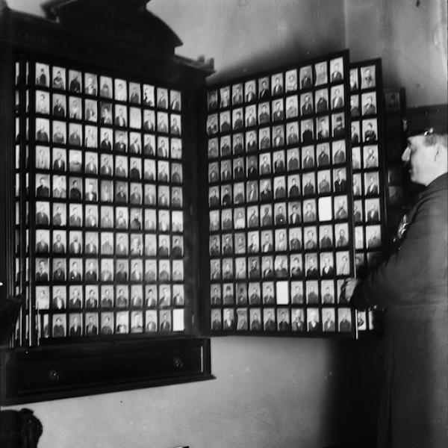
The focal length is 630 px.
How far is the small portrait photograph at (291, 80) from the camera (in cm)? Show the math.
Edge pixels: (291, 69), (291, 91)
True span ≈ 7.6 cm
Span in the image = 91 − 69 = 22 px
Depth = focal length × true span ÷ span in the image = 630 × 7.6 ÷ 22 = 217.6 cm
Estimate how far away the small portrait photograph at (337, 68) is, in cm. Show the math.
Edge pixels: (336, 58), (336, 81)
True span ≈ 8.0 cm
Span in the image = 81 − 58 = 23 px
Depth = focal length × true span ÷ span in the image = 630 × 8.0 ÷ 23 = 219.1 cm
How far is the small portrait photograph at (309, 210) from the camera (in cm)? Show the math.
Edge pixels: (309, 199), (309, 222)
True span ≈ 8.1 cm
Span in the image = 222 − 199 = 23 px
Depth = focal length × true span ÷ span in the image = 630 × 8.1 ÷ 23 = 221.9 cm
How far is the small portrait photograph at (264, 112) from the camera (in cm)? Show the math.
Edge pixels: (264, 102), (264, 123)
True span ≈ 7.7 cm
Span in the image = 123 − 102 = 21 px
Depth = focal length × true span ÷ span in the image = 630 × 7.7 ÷ 21 = 231.0 cm
